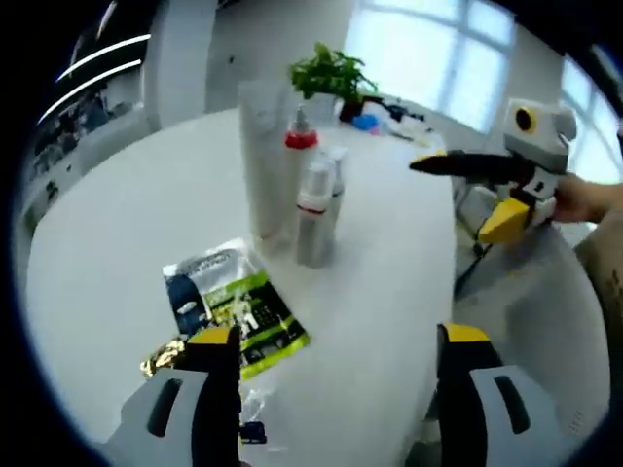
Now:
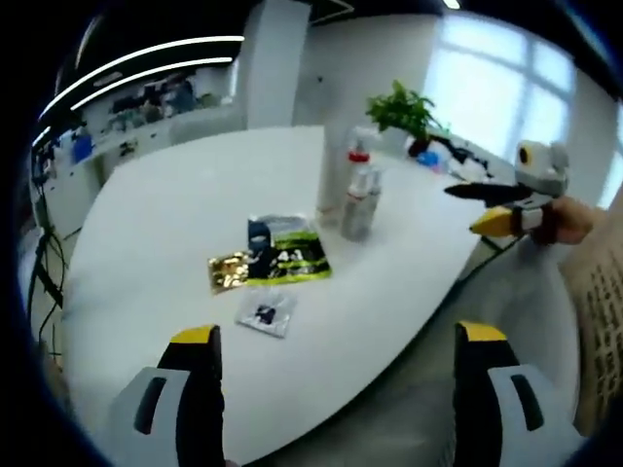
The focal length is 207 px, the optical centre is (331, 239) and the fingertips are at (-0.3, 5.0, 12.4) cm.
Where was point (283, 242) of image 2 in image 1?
[222, 306]
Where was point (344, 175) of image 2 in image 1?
[288, 180]
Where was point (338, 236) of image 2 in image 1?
[294, 265]
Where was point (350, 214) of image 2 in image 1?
[309, 235]
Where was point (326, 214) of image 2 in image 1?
[269, 239]
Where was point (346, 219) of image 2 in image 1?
[302, 240]
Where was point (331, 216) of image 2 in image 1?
[278, 237]
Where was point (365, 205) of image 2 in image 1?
[327, 216]
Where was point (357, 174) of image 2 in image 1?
[309, 173]
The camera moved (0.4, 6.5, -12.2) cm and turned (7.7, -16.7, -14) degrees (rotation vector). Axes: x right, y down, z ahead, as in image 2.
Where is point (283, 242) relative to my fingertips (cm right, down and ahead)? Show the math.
Same point in image 1: (222, 306)
Lens distortion: significant, but it mostly cancels in the depth
Corrected for the turn = (222, 306) rotated by (-7.7, 16.7, 14) degrees = (272, 309)
Disparity in y = 309 − 242 = 67 px
Pixels from centre = 309 − 239 = 70 px
Depth = (focal length × move down − pixels from centre × move ahead) / disparity = (207 × 6.5 − 70 × (-12.2)) / 67 = (1345.5 − (-854)) / 67 = 2199.5 / 67 = 32.8 cm
Right of the camera ≈ -7.7 cm
Down from the camera ≈ 0.6 cm
From the fingertips = (right, down, depth) − fingertips = (-7.7, 0.6, 32.8) − (-0.3, 5.0, 12.4) = (-7.4, -4.4, 20.4) cm
Between the fingers? no
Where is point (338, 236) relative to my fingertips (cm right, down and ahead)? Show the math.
Same point in image 1: (294, 265)
Lens distortion: small
Corrected for the turn = (294, 265) rotated by (-7.7, 16.7, 14) degrees = (345, 291)
Disparity in y = 291 − 236 = 55 px
Pixels from centre = 291 − 239 = 52 px
Depth = (focal length × move down − pixels from centre × move ahead) / disparity = (207 × 6.5 − 52 × (-12.2)) / 55 = (1345.5 − (-634.4)) / 55 = 1979.9 / 55 = 36.0 cm
Right of the camera = (x − centre x) × depth / focal length = (338 − 331) × 36.0 / 207 = 1.2 cm
Down from the camera = (y − centre y) × depth / focal length = (236 − 239) × 36.0 / 207 = -0.5 cm
From the fingertips = (right, down, depth) − fingertips = (1.2, -0.5, 36.0) − (-0.3, 5.0, 12.4) = (1.5, -5.5, 23.6) cm
Between the fingers? no
